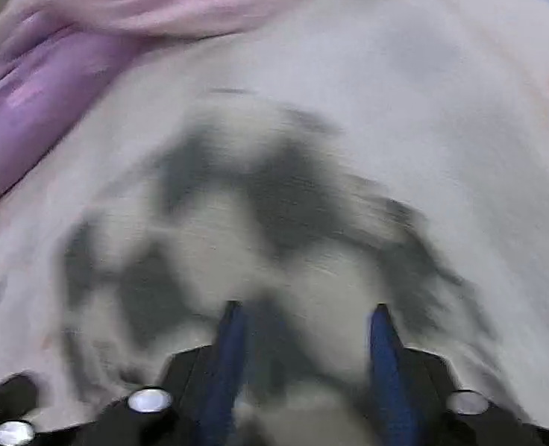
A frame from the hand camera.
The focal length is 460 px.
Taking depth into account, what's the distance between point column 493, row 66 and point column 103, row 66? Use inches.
Just about 25.9 in.
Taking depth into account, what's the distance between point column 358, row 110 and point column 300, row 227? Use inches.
Just about 4.8 in.
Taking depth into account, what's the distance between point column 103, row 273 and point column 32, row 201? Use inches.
Just about 14.6 in.
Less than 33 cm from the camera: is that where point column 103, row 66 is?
Nope
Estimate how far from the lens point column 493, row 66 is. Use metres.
Its depth is about 0.325 m.
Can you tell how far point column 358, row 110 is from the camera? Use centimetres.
Approximately 39.8 cm.
